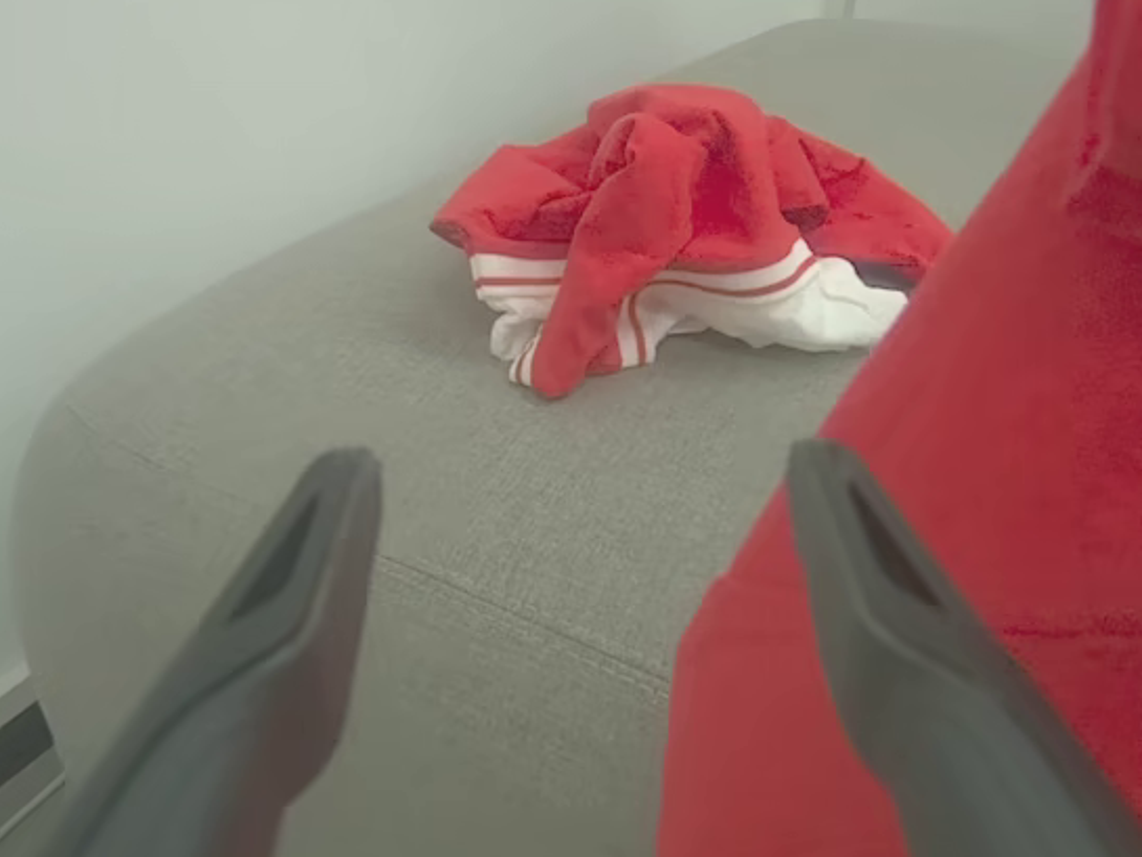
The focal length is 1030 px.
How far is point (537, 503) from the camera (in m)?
0.386
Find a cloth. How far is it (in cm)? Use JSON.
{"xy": [661, 225], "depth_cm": 40.7}
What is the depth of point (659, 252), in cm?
41.0
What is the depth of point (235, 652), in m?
0.082
